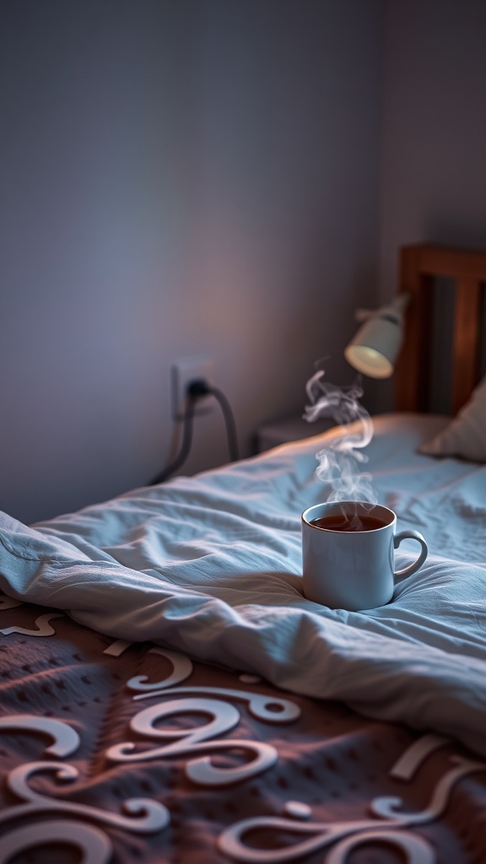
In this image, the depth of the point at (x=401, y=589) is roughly 1.29 m.
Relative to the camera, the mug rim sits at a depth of 1.30 m.
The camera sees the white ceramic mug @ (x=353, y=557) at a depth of 1.25 m.
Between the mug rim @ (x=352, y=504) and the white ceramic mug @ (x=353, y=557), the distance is 0.07 m.
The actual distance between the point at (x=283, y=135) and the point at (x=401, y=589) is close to 0.75 m.
